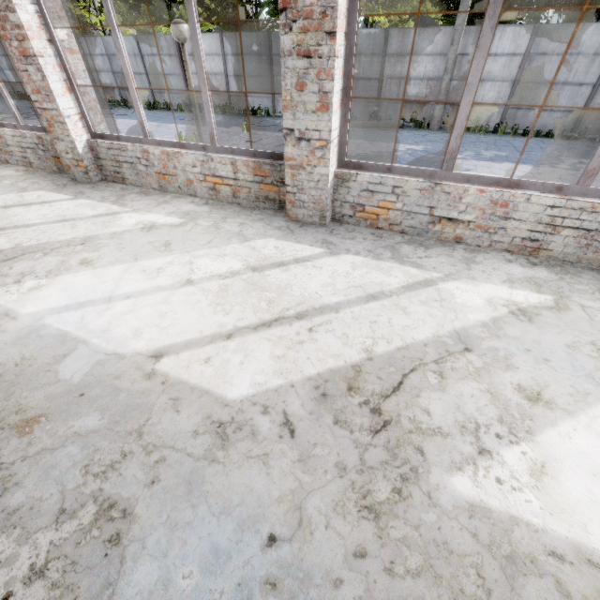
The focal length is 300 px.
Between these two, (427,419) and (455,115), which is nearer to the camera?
(427,419)

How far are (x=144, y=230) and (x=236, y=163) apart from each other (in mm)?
1587

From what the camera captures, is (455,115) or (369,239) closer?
(369,239)

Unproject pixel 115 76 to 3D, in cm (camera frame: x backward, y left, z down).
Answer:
(-2048, 1258, -1527)

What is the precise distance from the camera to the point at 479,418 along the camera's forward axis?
2.00m

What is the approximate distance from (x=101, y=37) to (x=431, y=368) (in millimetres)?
27729

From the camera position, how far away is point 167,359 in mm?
2393

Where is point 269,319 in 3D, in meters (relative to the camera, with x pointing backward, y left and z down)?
(-2.74, 0.28, 0.18)

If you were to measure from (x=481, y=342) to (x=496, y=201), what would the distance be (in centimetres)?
179

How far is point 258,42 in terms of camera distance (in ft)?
52.6

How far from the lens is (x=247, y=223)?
13.9 feet

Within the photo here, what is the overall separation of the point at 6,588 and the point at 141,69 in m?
25.9

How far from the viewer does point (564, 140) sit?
12.8 meters

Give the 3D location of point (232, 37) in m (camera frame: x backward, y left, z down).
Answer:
(-16.36, 3.66, -14.34)

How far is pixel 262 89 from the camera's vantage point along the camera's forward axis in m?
17.3

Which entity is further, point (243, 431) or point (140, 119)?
point (140, 119)

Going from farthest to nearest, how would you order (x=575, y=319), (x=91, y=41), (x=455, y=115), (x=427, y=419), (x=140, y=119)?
(x=91, y=41) → (x=455, y=115) → (x=140, y=119) → (x=575, y=319) → (x=427, y=419)

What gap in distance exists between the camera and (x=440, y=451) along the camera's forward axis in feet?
6.02

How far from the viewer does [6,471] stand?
177 centimetres

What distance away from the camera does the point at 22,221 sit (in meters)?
4.32

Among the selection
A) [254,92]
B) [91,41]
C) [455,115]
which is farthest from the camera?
[91,41]

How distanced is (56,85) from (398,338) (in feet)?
20.4

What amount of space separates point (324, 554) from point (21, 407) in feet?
7.23
